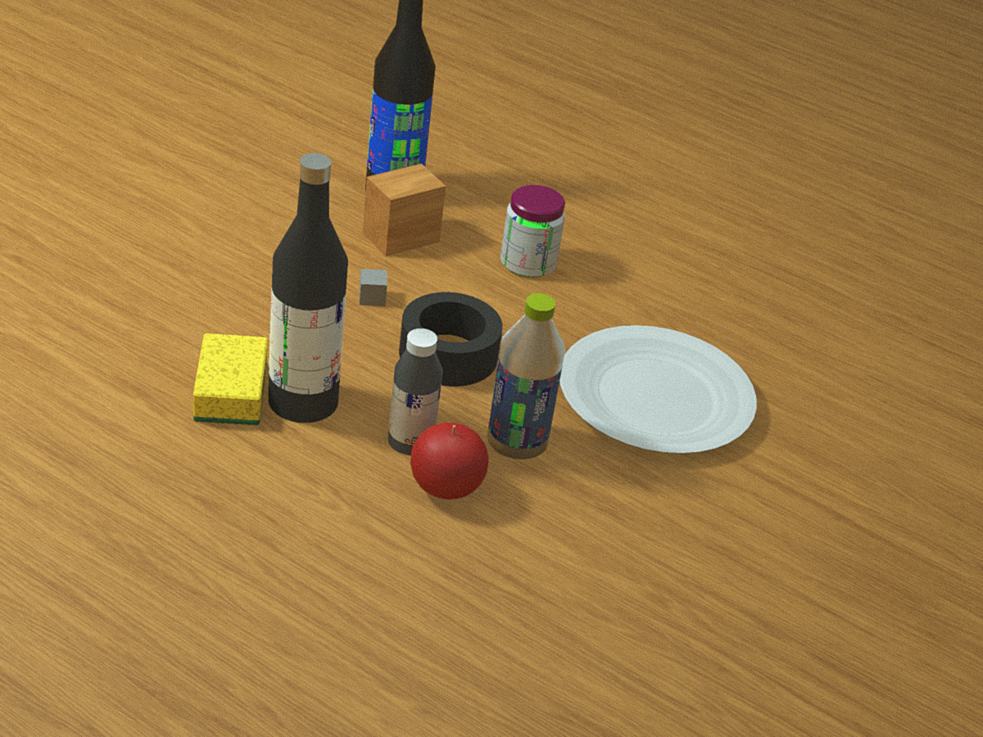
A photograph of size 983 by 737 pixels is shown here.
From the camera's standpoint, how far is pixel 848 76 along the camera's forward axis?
242.0 centimetres

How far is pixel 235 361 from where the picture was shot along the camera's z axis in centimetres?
161.8

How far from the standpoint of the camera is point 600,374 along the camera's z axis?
172.9 centimetres

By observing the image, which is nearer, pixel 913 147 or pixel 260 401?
pixel 260 401

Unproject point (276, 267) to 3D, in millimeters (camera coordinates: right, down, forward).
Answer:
(-215, -101, 1508)

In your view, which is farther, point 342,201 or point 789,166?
point 789,166

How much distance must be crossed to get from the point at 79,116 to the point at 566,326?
752mm

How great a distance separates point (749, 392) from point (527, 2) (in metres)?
1.031

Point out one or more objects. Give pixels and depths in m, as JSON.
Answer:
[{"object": "bottle", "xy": [414, 391], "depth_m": 1.536}]

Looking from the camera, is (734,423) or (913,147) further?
(913,147)

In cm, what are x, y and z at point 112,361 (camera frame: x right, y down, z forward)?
(-41.5, -0.8, 165.4)

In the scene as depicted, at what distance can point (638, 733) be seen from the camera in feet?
4.392

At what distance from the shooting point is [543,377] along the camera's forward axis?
1.539 metres

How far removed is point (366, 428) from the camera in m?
1.616

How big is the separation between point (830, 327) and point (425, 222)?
20.37 inches

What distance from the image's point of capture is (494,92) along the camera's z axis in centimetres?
223.8

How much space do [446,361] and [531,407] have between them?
0.146 meters

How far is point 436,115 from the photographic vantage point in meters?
2.164
